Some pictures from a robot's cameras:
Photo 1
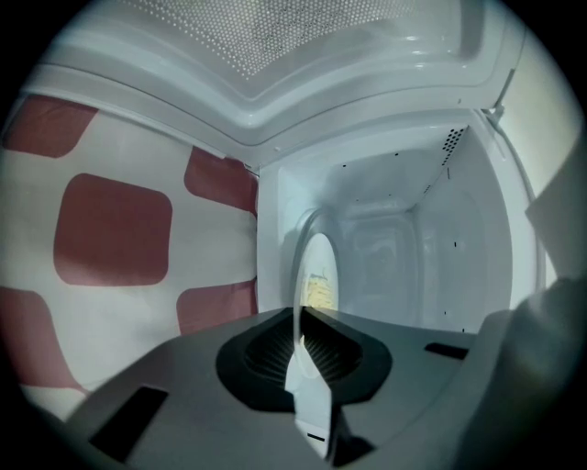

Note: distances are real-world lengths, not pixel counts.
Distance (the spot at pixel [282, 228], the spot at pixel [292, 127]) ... 83 millimeters
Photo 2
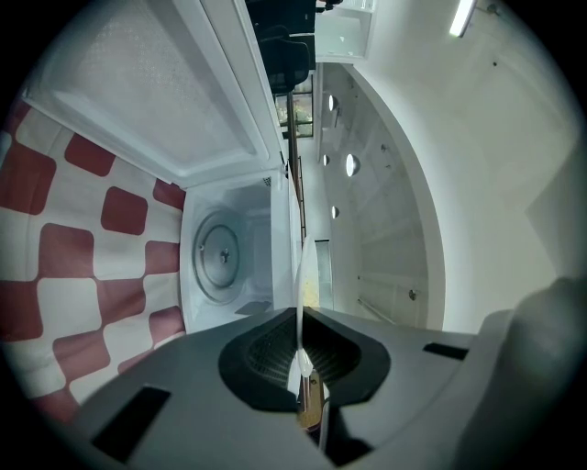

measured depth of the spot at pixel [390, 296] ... 3138 millimeters
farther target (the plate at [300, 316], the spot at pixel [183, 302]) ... the spot at pixel [183, 302]
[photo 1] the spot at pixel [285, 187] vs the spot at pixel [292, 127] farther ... the spot at pixel [285, 187]
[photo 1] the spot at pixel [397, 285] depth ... 264 millimeters
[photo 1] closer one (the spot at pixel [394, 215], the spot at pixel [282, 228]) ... the spot at pixel [282, 228]
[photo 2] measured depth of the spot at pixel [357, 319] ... 76 millimeters
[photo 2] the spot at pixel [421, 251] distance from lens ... 2133 millimeters
